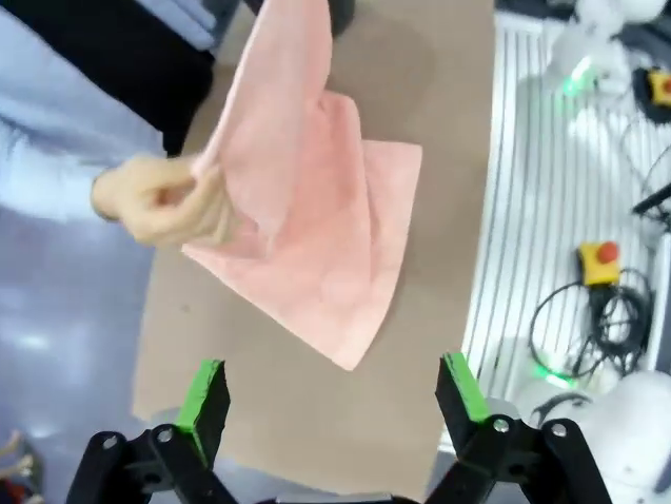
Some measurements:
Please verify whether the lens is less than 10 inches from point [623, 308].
no
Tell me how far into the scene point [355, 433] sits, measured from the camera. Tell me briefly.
Somewhere near 22.8 inches.
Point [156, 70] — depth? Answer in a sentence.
It's 24.3 inches away.
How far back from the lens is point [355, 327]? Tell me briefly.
Around 23.8 inches.
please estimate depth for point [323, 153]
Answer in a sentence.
I'd say 26.2 inches.
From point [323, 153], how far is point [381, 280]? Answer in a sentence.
I get 9.8 inches.
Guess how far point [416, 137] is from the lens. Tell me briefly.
Approximately 25.0 inches.
